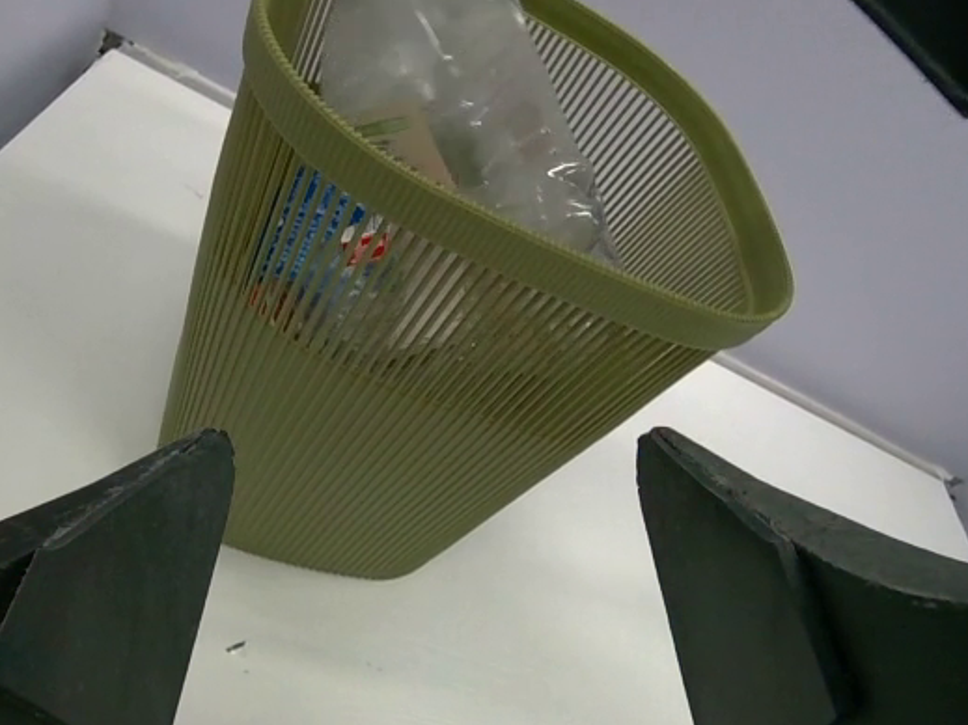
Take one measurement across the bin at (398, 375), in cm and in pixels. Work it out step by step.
True span ≈ 22.7 cm
Edge pixels: (209, 207), (768, 324)
Span in the image = √((768 − 209)² + (324 − 207)²) = 571 px
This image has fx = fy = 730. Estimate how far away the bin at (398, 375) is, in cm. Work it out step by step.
Depth = focal length × true span / span in the image = 730 × 22.7 / 571 = 29.0 cm
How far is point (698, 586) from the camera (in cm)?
11.6
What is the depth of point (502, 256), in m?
0.24
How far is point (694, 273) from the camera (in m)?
0.38
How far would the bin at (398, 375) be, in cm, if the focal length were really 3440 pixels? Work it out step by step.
Depth = focal length × true span / span in the image = 3440 × 22.7 / 571 = 136.8 cm
